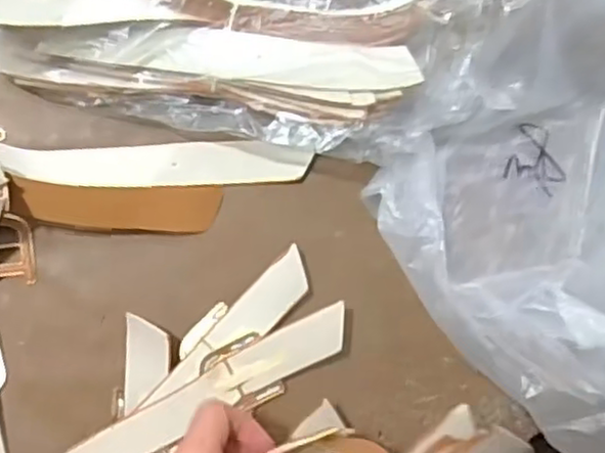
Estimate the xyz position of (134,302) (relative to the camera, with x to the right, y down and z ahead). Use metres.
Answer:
(-0.118, 0.053, 0.480)

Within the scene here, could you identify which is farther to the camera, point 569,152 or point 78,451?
point 569,152

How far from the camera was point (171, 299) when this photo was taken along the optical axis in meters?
0.49

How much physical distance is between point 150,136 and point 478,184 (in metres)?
0.23

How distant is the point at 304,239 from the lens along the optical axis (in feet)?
1.62

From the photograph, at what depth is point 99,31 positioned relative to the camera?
1.464 ft

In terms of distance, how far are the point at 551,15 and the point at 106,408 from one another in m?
0.39

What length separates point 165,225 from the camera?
48.1 centimetres

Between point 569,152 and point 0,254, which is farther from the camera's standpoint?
point 569,152

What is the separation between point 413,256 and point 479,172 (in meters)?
0.10

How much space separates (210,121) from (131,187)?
7.0 cm

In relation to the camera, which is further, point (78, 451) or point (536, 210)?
point (536, 210)

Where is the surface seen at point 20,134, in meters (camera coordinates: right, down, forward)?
(-0.196, -0.064, 0.472)

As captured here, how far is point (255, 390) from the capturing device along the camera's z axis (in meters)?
0.48

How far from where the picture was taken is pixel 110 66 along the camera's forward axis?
44.9cm

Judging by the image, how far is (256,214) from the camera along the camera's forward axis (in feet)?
1.61

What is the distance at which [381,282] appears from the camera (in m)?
0.50

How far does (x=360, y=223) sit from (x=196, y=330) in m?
0.14

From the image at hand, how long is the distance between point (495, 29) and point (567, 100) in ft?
0.32

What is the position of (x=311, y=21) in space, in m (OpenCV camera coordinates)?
(0.003, -0.128, 0.458)

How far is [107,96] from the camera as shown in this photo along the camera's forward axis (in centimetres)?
46.1
